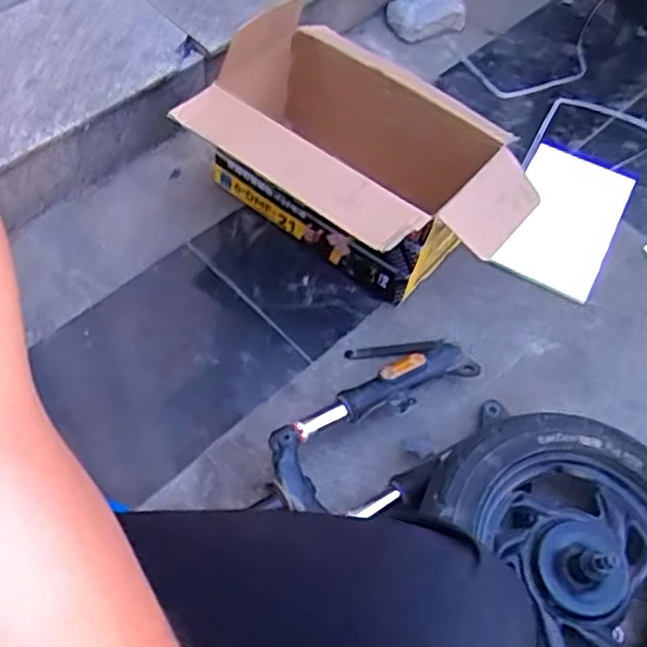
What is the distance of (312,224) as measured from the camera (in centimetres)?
109.4

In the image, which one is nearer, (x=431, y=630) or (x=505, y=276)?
(x=431, y=630)

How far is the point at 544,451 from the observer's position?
2.899ft

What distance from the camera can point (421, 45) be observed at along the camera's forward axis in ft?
4.778

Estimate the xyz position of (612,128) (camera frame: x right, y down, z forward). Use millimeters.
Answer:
(560, -381, 1403)

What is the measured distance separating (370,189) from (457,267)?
27.0cm

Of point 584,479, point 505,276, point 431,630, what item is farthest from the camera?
point 505,276

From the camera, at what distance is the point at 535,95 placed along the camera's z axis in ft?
4.595

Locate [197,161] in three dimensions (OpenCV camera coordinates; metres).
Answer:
(-0.218, -0.278, 1.173)

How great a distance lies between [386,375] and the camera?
3.145 feet

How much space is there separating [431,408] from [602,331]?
312 mm

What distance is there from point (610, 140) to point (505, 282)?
0.455 meters

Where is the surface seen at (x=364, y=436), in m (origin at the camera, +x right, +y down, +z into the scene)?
(0.056, 0.156, 0.965)

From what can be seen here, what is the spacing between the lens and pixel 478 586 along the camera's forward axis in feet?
1.229

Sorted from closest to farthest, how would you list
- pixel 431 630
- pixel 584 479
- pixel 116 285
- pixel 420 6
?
pixel 431 630
pixel 584 479
pixel 116 285
pixel 420 6

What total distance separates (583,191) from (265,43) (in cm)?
64.1

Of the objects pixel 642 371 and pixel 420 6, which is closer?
pixel 642 371

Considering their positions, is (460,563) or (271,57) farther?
(271,57)

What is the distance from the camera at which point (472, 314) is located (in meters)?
1.116

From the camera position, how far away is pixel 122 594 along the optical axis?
0.226m

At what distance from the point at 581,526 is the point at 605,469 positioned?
0.078 m

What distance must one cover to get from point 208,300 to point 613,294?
65.7 cm

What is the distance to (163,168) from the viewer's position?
3.862ft
